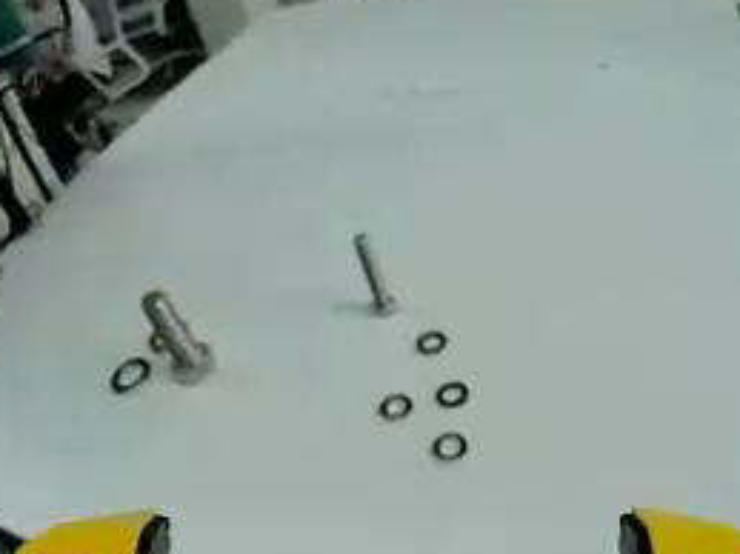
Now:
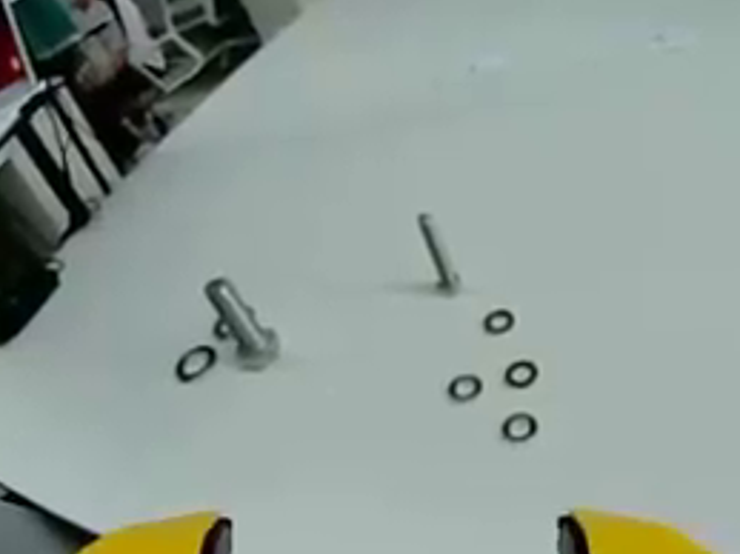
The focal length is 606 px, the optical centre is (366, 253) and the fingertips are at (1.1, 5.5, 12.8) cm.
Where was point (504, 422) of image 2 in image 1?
[434, 441]
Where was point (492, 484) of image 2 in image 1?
[421, 502]
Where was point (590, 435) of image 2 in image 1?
[520, 453]
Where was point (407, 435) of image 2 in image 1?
[335, 453]
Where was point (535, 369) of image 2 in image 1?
[466, 390]
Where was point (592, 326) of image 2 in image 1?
[523, 347]
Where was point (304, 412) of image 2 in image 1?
[237, 427]
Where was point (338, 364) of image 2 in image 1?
[272, 380]
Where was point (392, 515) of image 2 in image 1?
[324, 530]
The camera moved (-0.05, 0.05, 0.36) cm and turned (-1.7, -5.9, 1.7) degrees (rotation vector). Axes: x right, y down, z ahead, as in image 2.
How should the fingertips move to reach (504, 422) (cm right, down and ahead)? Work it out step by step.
Same point in image 1: (434, 441)
Lens distortion: small
With the camera's turn undone = (434, 441) rotated by (1.7, 5.9, -1.7) degrees = (503, 422)
Disparity in x = 503 - 504 = -1 px, too small to triangulate
Depth by eye: about 30.9 cm
Right of the camera: about 7.3 cm
Down from the camera: about 9.0 cm
From the fingertips = (right, down, depth) - fingertips = (7.3, 9.0, 30.9) - (1.1, 5.5, 12.8) = (6.2, 3.5, 18.1) cm
Would closing now pinch that exact spot? no
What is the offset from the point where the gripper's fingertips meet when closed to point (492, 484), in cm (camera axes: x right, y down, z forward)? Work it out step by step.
Same point in image 1: (421, 502)
Lens distortion: too large to triangulate
Depth by eye: about 28.2 cm
Right of the camera: about 6.3 cm
Down from the camera: about 11.5 cm
From the fingertips = (right, down, depth) - fingertips = (6.3, 11.5, 28.2) - (1.1, 5.5, 12.8) = (5.2, 6.0, 15.4) cm
Would closing now pinch that exact spot? no
